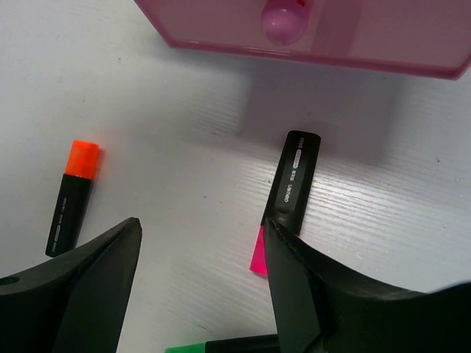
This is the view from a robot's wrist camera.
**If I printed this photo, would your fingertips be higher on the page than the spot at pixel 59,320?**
yep

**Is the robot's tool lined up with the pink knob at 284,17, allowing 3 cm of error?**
nope

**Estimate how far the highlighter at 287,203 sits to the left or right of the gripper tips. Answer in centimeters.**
5.5 cm to the right

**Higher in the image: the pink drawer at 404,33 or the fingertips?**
the pink drawer at 404,33

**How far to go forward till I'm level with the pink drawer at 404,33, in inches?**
1.9 in

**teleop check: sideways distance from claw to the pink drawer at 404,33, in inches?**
3.3 in to the right

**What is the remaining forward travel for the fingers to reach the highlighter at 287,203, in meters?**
0.048 m

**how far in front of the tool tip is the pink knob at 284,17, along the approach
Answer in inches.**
1.9 in

